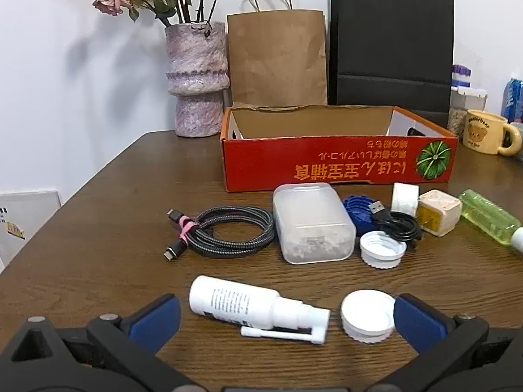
In terms of distance to the camera, which is greater: the frosted plastic case seen at (312, 222) or the white spray bottle seen at (254, 309)?
(A) the white spray bottle
(B) the frosted plastic case
(B) the frosted plastic case
Work out whether the brown bag seen at (277, 55) or the cream plug adapter seen at (438, 211) is the more distant one.
(A) the brown bag
(B) the cream plug adapter
(A) the brown bag
How distant is the cream plug adapter seen at (438, 211) from the brown bag seen at (277, 55)?
(A) 38 inches
(B) 19 inches
(C) 10 inches
(D) 5 inches
(B) 19 inches
Hey, which is nearer the camera, the green spray bottle seen at (498, 227) or the yellow mug seen at (489, 133)?
(A) the yellow mug
(B) the green spray bottle
(B) the green spray bottle
Tell me how far into the scene the black bag seen at (393, 50) sits, measured from the camera.
(A) 13 inches
(B) 42 inches
(C) 23 inches
(D) 7 inches
(C) 23 inches
Quick one: is the smaller white lid seen at (382, 249) under 3.8 inches wide?
(A) Yes
(B) No
(A) Yes
